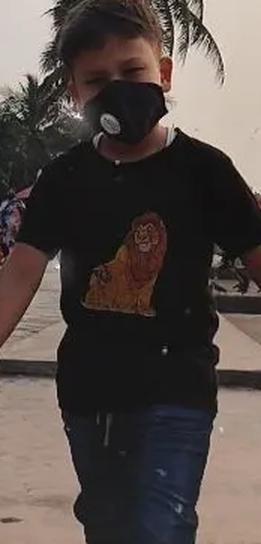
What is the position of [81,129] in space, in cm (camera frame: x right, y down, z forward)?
(-10, -29, 217)

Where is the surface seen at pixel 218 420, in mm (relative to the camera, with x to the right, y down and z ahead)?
(413, 698, 5161)

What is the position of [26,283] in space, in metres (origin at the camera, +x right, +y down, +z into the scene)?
(-0.20, 0.02, 2.12)

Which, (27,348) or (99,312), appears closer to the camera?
(99,312)

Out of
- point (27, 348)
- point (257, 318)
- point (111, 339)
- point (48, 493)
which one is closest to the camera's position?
point (111, 339)

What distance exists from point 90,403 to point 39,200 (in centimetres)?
41

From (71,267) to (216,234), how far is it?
11.4 inches

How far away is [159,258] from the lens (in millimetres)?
2015

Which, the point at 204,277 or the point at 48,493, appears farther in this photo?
the point at 48,493

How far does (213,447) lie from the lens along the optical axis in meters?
4.65

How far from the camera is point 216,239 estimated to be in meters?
2.07

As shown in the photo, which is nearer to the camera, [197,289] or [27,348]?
[197,289]

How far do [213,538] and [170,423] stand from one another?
150cm

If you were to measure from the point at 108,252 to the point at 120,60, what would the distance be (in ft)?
1.20

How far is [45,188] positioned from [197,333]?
0.41m

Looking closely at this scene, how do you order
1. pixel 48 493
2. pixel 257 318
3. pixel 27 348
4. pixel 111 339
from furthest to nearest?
pixel 257 318 > pixel 27 348 > pixel 48 493 > pixel 111 339

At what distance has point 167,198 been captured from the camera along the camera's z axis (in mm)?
2009

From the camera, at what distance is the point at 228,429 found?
500cm

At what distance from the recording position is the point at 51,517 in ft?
11.6

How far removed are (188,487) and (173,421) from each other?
0.13 metres

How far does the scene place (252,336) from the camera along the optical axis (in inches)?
352

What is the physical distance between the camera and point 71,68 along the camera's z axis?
6.88 feet

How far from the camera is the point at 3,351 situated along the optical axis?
6893mm
